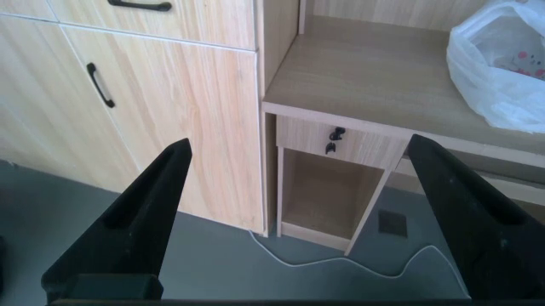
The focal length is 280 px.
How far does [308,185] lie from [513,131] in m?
0.643

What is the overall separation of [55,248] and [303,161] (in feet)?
3.254

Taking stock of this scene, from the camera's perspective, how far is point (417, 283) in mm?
945

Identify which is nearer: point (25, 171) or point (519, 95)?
point (519, 95)

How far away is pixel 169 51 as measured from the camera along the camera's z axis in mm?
535

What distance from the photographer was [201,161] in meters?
0.765

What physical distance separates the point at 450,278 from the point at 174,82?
1.059 meters

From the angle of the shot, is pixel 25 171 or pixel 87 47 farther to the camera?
pixel 25 171

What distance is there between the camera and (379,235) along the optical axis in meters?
1.043

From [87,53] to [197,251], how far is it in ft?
2.354

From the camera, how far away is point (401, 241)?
3.374 ft

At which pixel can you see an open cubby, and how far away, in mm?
(328, 191), 1045 mm

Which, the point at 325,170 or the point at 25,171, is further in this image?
the point at 25,171

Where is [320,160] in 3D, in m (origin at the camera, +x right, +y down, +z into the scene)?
(0.192, 0.005, 1.130)

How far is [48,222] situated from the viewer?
3.603 ft

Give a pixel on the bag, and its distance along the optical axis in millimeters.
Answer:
(502, 59), 646 millimeters

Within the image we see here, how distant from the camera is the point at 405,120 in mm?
537

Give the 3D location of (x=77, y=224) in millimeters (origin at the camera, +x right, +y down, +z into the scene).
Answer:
(-769, 258, 1091)

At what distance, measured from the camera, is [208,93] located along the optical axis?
0.584 metres
